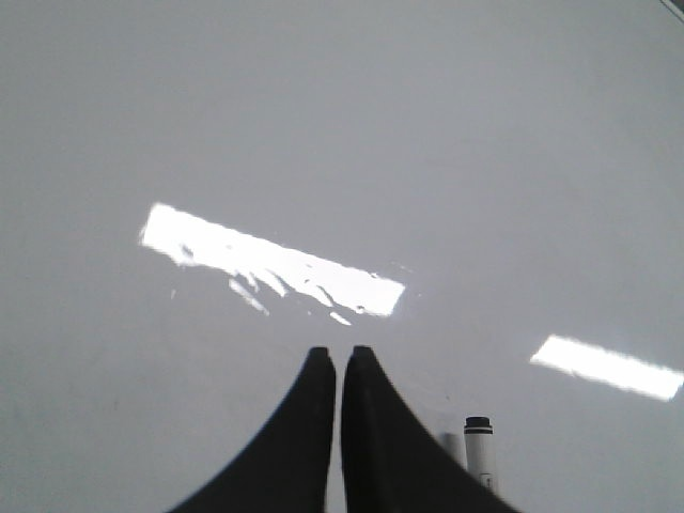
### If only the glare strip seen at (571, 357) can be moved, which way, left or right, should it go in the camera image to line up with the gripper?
Left.

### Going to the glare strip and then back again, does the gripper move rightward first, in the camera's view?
Yes.

